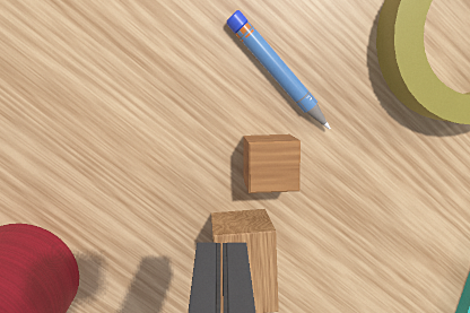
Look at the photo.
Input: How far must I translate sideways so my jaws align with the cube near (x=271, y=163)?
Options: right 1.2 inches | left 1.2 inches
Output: right 1.2 inches
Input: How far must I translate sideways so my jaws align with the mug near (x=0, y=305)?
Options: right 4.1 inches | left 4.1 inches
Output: left 4.1 inches
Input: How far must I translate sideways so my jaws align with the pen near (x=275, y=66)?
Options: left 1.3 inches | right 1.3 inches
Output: right 1.3 inches
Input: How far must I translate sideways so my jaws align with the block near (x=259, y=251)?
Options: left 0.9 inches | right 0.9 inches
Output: right 0.9 inches
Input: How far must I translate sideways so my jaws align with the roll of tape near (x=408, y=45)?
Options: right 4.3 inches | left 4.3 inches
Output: right 4.3 inches
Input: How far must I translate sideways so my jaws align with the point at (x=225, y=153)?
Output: Right 0.1 inches
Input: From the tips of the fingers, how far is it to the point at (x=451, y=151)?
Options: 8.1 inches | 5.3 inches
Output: 8.1 inches
